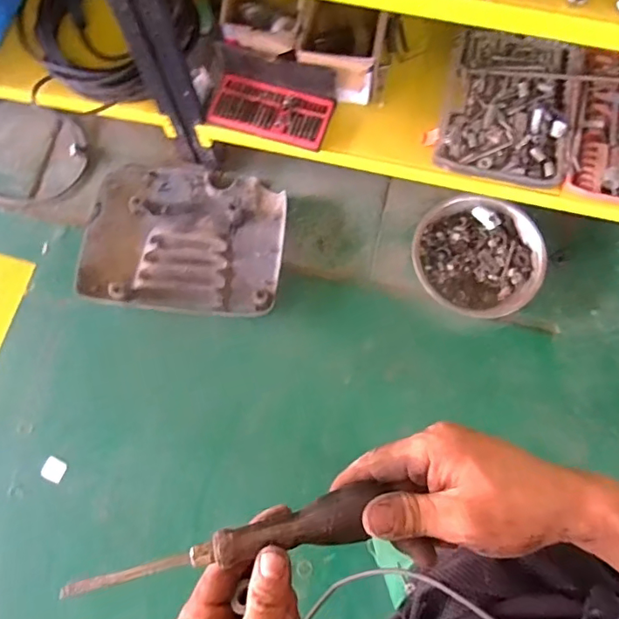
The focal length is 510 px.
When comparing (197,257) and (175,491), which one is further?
(197,257)

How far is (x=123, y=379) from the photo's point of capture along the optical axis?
1.377 metres

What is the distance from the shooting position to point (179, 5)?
132.1 centimetres

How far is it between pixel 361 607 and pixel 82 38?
1.614 meters

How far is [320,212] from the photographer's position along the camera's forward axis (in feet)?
4.892

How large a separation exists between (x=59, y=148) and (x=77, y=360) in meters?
0.656

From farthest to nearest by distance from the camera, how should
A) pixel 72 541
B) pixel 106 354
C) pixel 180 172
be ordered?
pixel 180 172 > pixel 106 354 > pixel 72 541

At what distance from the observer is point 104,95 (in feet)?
4.369

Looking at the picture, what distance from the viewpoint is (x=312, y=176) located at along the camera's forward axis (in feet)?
4.983

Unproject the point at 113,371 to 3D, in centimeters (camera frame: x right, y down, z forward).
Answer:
(-53.0, 16.7, 138.6)

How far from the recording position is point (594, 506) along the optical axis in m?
0.289

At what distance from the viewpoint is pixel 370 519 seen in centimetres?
29.6

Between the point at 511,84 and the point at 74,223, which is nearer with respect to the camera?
the point at 511,84

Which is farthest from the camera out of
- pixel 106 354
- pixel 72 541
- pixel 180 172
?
pixel 180 172

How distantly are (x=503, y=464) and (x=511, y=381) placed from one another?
3.970 ft

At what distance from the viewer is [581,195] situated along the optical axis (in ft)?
4.070

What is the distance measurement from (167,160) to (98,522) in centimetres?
101.5

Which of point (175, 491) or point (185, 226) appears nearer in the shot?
point (175, 491)

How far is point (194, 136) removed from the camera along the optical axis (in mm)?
1394

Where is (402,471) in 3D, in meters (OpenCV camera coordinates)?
(0.056, 0.097, 0.313)

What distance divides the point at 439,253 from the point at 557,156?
37.4 cm

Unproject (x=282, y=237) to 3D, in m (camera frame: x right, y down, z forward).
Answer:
(-0.078, -0.207, 1.474)

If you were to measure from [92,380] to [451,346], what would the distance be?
0.993m
